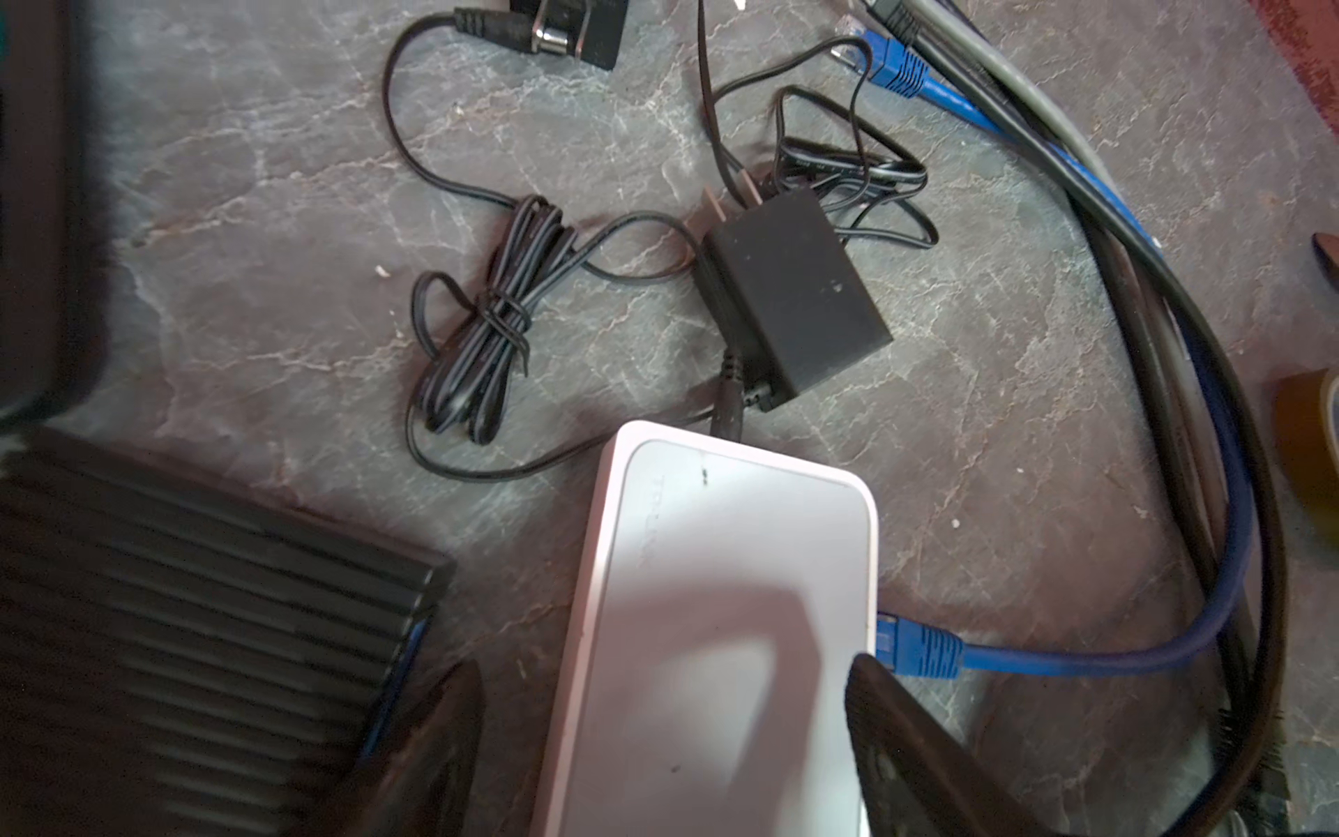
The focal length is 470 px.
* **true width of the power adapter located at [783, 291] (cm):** 3.9
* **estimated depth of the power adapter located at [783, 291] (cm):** 12.5
